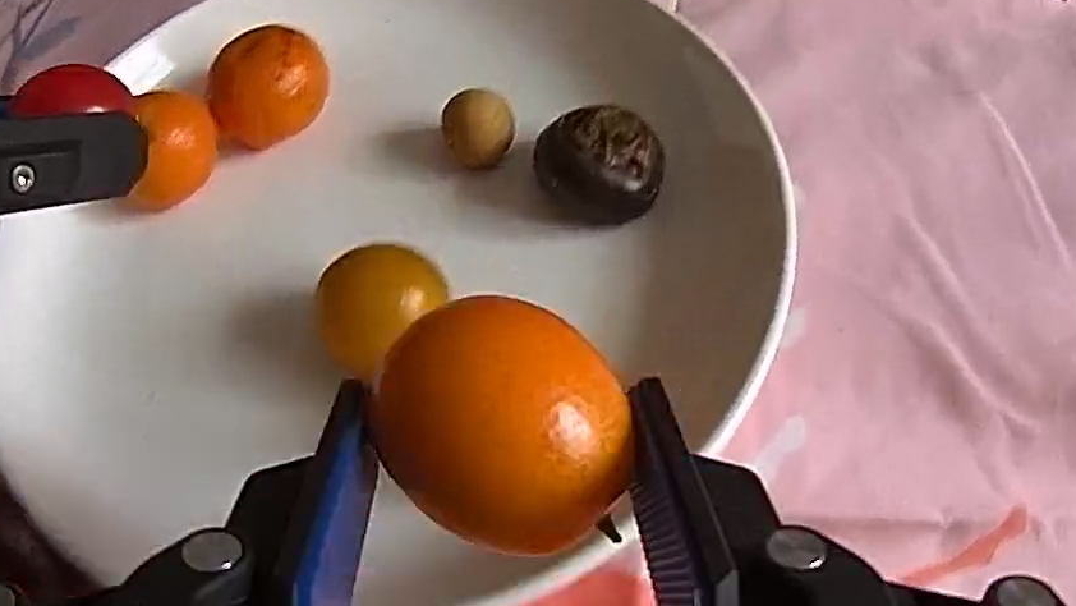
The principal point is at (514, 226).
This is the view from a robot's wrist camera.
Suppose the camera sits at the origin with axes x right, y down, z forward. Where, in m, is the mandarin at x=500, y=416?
(-0.001, 0.028, 0.102)
